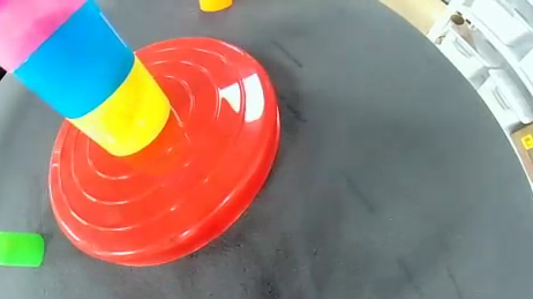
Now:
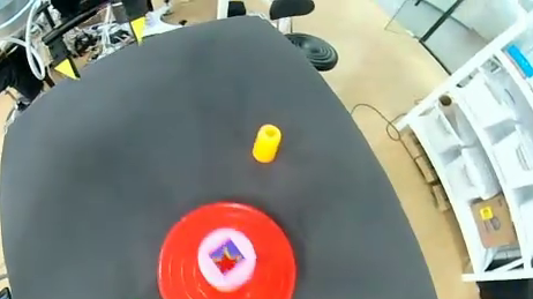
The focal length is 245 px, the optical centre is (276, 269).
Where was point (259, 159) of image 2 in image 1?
[206, 10]
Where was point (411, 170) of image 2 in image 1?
hidden
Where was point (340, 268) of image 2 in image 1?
[369, 103]
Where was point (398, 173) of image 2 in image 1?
hidden
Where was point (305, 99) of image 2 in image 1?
out of view
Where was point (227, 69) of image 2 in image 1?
out of view
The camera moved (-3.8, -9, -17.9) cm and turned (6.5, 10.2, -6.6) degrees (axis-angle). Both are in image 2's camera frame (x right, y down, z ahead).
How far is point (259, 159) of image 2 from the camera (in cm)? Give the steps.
Match in image 1: (206, 10)
Lens distortion: too large to triangulate
Estimated depth: about 31.9 cm
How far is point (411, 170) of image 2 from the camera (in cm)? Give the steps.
Match in image 1: hidden, so can't triangulate
Estimated depth: about 125.2 cm
